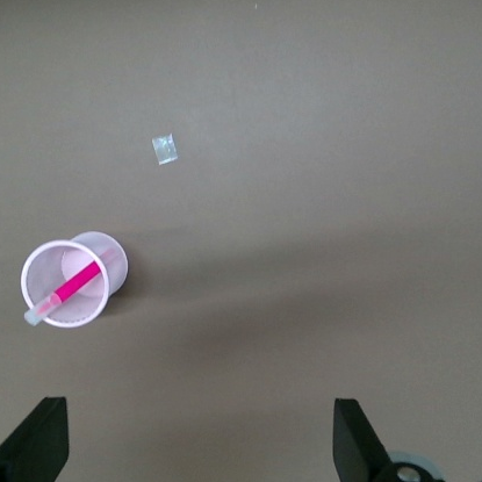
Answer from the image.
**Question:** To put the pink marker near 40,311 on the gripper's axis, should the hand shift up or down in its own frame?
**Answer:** down

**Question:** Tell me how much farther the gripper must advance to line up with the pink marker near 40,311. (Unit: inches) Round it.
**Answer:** 11 in

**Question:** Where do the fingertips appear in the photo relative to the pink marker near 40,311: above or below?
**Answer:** below

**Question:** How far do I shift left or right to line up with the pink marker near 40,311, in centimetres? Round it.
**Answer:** left by 18 cm

